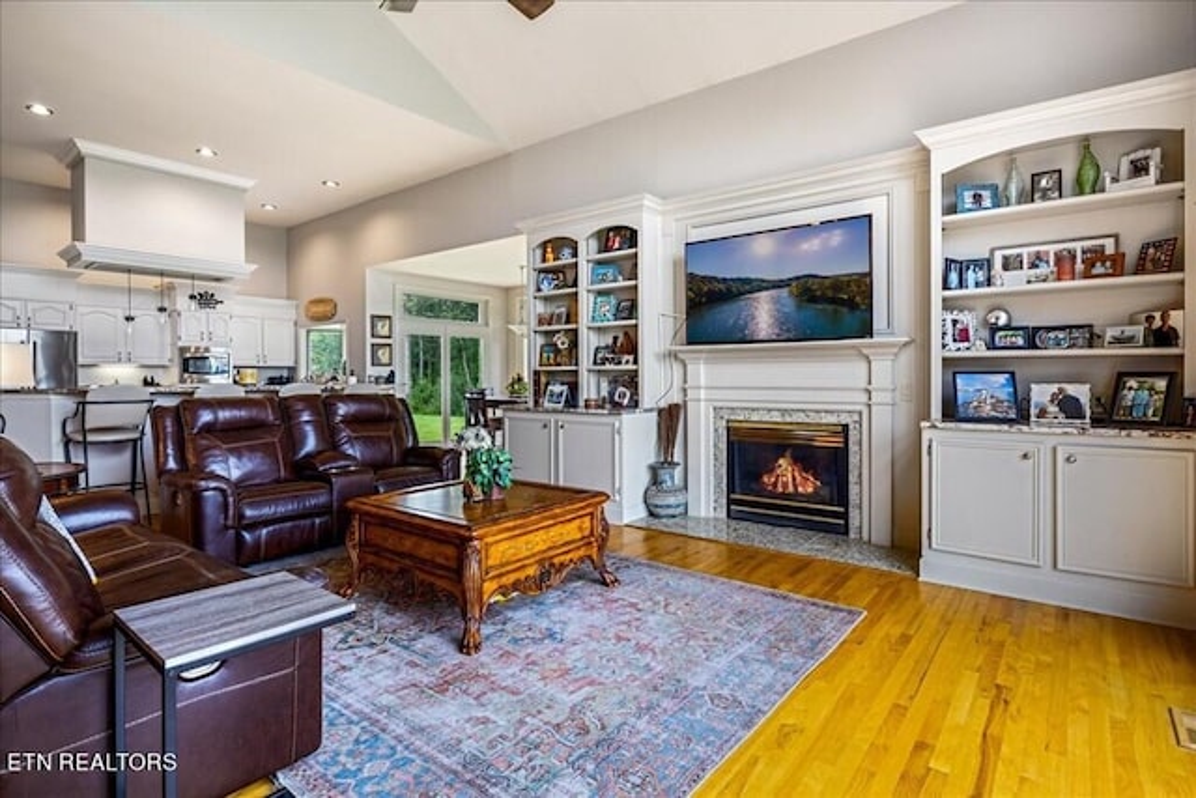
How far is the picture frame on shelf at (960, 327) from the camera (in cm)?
375.4
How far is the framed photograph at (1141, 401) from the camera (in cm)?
322.9
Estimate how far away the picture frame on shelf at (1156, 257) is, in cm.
324.8
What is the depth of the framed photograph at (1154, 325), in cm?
320.5
